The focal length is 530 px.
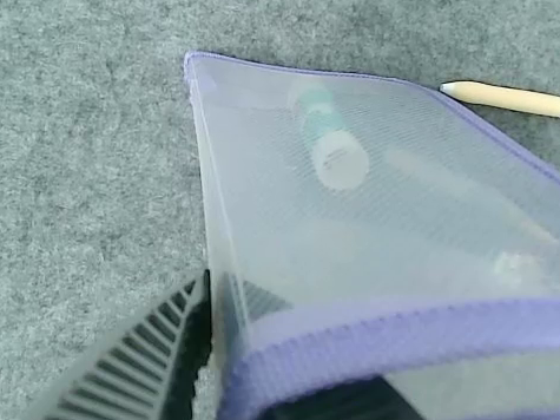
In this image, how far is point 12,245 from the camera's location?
0.256 metres

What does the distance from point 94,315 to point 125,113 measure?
0.335 feet

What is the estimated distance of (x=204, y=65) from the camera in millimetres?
265

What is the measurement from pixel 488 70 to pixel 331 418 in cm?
26.2

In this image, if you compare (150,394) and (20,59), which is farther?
(20,59)

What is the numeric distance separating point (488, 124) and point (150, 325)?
0.232 metres

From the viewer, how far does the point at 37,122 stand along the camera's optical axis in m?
0.258

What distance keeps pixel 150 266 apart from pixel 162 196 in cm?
3.6

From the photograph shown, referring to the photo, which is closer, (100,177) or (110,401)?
(110,401)

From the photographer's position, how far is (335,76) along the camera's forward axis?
0.274 meters

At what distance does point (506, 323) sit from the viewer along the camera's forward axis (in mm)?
86

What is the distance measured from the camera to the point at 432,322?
8.5 cm

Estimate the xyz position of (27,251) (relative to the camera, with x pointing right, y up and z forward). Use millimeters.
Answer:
(-124, -21, 257)

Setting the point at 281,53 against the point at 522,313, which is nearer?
the point at 522,313

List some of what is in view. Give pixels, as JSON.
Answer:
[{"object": "small green-and-white tube", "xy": [328, 143]}, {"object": "pouch", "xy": [410, 224]}]

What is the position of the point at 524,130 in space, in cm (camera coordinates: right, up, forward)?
(13.3, 4.4, 29.9)

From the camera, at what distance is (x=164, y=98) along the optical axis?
26.9 centimetres

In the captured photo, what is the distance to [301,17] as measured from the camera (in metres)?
0.281
